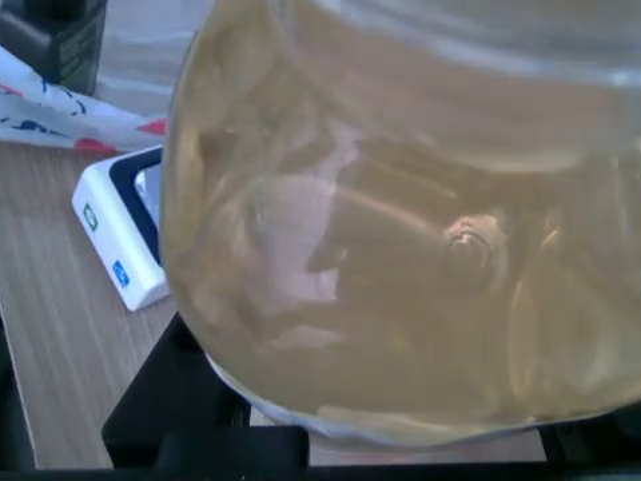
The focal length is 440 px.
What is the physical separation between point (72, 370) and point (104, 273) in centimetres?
7.1

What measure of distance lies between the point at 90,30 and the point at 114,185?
10.6 centimetres

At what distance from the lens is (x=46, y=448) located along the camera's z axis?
0.921ft

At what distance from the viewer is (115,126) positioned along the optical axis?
0.30 m

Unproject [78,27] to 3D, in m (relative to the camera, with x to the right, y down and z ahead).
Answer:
(-0.157, -0.138, 0.287)

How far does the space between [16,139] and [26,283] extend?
4.08 inches

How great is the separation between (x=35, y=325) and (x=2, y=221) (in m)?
0.08

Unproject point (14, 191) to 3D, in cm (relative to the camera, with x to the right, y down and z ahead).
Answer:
(-22.2, -3.6, 32.5)

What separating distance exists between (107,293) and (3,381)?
71.7cm

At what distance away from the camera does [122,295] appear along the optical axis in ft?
1.06

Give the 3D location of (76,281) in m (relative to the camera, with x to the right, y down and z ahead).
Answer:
(-0.176, 0.030, 0.324)

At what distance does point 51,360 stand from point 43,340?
0.01 m

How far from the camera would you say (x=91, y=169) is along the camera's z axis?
0.30m

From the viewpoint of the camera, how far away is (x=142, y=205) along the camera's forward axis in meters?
0.31

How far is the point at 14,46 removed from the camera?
27.6cm

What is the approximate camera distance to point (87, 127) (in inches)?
12.22

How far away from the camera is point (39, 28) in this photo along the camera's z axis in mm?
272

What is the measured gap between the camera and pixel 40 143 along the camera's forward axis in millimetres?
324
